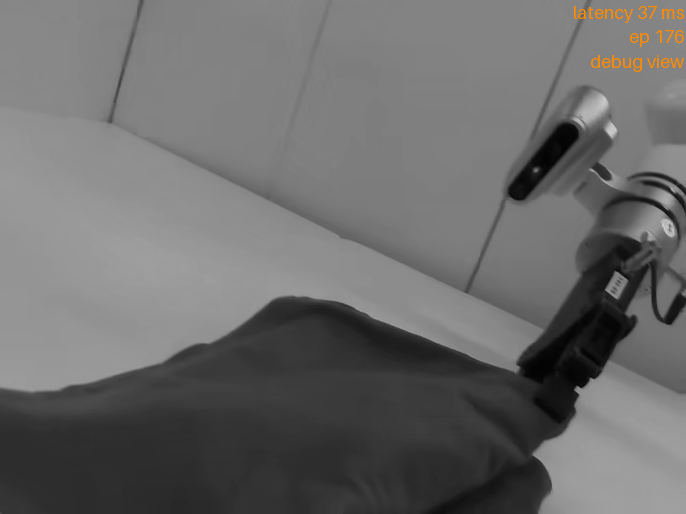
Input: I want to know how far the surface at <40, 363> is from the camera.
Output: roughly 14.1in
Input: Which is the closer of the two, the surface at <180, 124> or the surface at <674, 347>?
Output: the surface at <674, 347>
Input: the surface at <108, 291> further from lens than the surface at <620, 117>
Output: no
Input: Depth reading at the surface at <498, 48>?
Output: roughly 35.1in
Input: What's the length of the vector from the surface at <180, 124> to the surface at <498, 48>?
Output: roughly 22.6in
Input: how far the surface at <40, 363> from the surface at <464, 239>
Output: roughly 26.4in
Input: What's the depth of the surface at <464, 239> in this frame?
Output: roughly 36.5in
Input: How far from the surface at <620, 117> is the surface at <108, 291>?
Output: roughly 25.7in
